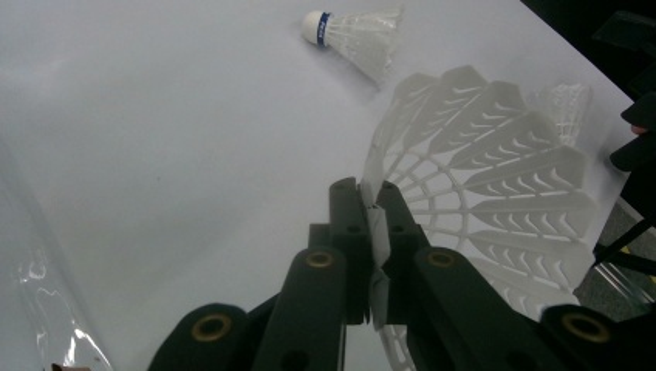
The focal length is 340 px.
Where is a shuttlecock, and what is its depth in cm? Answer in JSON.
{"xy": [361, 34], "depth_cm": 25.7}
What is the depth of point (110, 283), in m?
0.171
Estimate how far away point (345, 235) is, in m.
0.082
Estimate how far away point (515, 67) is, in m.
0.370
